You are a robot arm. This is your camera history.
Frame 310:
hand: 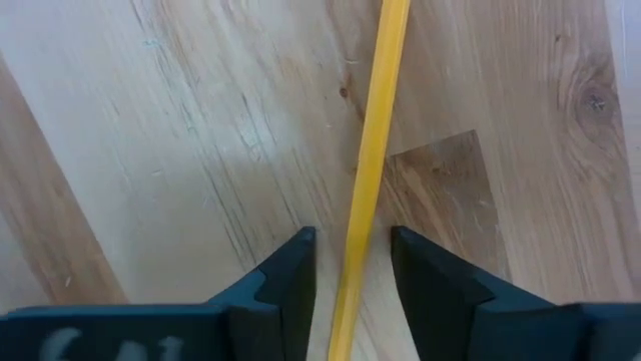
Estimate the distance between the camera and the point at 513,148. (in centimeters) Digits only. 9.6
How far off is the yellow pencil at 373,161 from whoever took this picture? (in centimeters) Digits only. 9.2
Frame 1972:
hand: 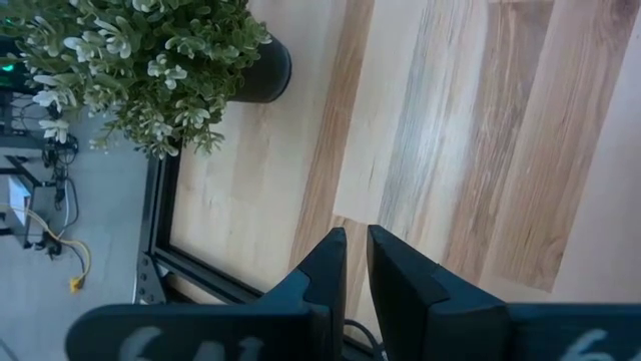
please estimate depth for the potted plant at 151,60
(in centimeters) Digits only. 16.9
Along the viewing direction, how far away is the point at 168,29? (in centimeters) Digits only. 16.8
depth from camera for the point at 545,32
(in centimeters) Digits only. 21.8
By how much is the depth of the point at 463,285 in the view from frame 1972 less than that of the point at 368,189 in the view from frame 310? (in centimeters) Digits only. 2.9
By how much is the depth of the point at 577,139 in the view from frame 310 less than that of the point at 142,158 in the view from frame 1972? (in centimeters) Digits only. 181.7
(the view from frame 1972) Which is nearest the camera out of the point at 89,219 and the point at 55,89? point at 55,89
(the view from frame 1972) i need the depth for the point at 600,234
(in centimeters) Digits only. 20.6
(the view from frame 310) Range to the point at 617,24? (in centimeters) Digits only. 8.8
